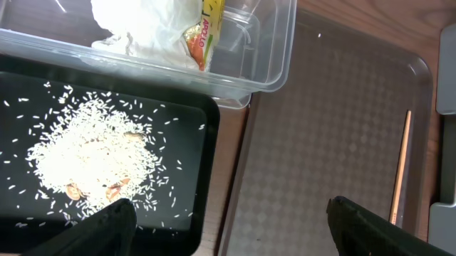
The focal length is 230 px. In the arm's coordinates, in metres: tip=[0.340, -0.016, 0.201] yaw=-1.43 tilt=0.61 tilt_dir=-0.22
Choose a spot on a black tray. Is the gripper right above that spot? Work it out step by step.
Black tray: at (24, 74)
Where the gripper would land: (189, 171)
Gap right in the picture ≈ -0.191 m
Gap up in the picture ≈ 0.111 m
Picture right, in the arm's axes = (cos(yaw), sin(yaw)) = (cos(-1.43), sin(-1.43)) = (0.140, -0.990)
Picture up, in the arm's axes = (-sin(yaw), cos(yaw)) = (0.990, 0.140)
Move = gap right · picture right + gap up · picture up = -0.191 · (0.140, -0.990) + 0.111 · (0.990, 0.140) = (0.083, 0.205) m
Target = tip + move = (0.340, -0.016) + (0.083, 0.205) = (0.423, 0.189) m
Length of the move = √(0.083² + 0.205²) = 0.221 m
Lined up (within 0.02 m)? 0.221 ≥ 0.02, so no
